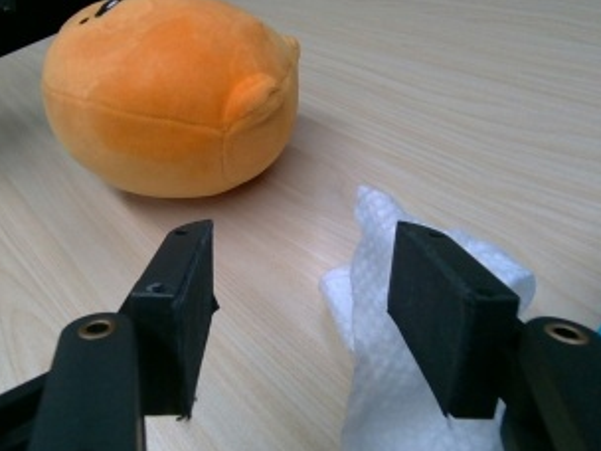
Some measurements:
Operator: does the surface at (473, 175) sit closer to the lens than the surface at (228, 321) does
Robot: no
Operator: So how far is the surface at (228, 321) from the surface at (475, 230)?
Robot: That's roughly 13.0 cm.
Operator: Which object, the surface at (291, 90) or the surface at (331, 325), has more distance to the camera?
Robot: It would be the surface at (291, 90).
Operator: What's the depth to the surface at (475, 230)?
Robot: That's 22.3 cm.
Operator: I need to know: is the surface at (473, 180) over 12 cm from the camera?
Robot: yes
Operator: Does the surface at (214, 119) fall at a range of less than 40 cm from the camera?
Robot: yes
